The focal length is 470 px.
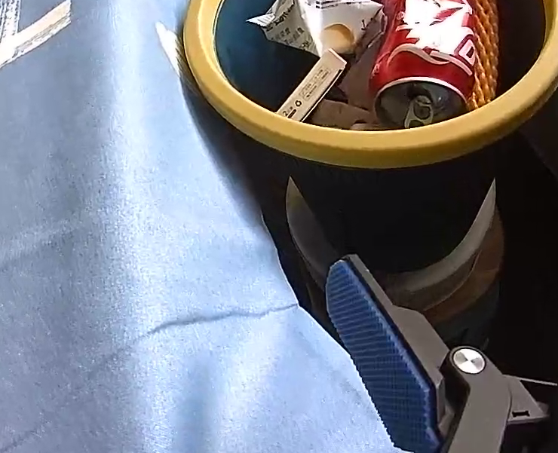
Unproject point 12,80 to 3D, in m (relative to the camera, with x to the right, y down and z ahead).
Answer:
(-0.140, -0.076, 0.209)

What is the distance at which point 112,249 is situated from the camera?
0.146 m

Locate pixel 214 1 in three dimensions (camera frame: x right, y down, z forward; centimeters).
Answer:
(-3.7, -14.3, 27.1)

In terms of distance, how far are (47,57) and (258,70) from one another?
0.159 meters

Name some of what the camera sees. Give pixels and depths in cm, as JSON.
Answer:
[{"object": "small white carton", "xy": [308, 16], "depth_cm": 26.4}]

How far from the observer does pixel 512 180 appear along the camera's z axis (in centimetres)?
81.6

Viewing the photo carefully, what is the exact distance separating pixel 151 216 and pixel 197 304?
35 mm

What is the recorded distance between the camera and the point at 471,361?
0.277 ft

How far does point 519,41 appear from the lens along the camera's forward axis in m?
0.241

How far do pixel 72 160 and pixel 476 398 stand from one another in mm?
161

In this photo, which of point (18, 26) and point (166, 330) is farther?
point (18, 26)

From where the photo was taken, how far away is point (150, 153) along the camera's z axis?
6.82 inches

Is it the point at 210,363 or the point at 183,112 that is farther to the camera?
the point at 183,112

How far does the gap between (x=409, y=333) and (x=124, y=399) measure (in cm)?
8.1

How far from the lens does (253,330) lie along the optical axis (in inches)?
6.74

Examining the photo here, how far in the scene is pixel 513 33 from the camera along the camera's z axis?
24.8cm

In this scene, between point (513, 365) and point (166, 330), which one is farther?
point (513, 365)

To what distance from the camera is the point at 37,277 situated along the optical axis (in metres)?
0.150
